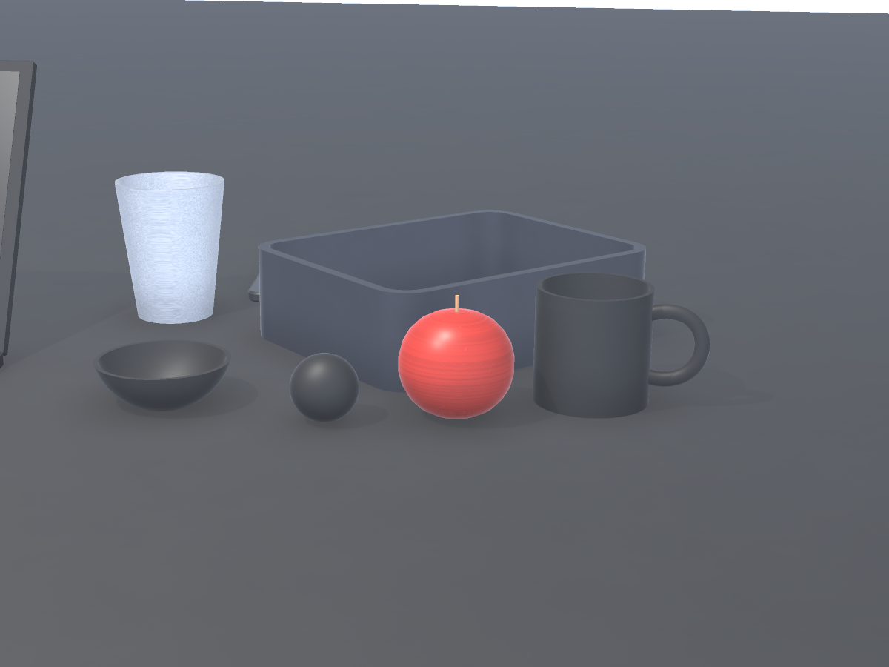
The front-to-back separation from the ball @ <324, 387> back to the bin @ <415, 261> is 289 mm.
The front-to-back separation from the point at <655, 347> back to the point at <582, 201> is 540 mm.
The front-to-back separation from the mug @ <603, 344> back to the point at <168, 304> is 204 mm.
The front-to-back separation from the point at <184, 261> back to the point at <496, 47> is 2504 mm.
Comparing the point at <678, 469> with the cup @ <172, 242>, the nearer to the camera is the point at <678, 469>.
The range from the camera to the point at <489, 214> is 1162 mm.
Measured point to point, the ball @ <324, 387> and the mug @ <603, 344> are 173 mm apart.
